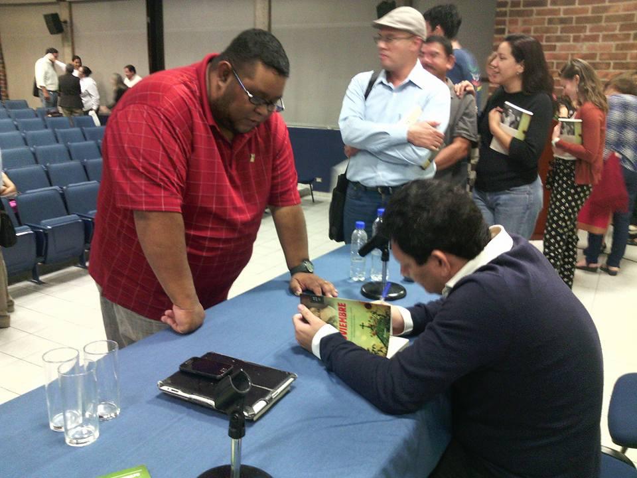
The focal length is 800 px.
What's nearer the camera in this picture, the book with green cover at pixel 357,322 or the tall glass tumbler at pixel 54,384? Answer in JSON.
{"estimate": "tall glass tumbler"}
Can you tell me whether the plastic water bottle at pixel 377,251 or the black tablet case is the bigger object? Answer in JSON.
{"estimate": "black tablet case"}
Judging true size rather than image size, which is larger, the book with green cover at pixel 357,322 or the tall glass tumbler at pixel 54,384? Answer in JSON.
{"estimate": "book with green cover"}
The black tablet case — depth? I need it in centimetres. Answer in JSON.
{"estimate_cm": 159}
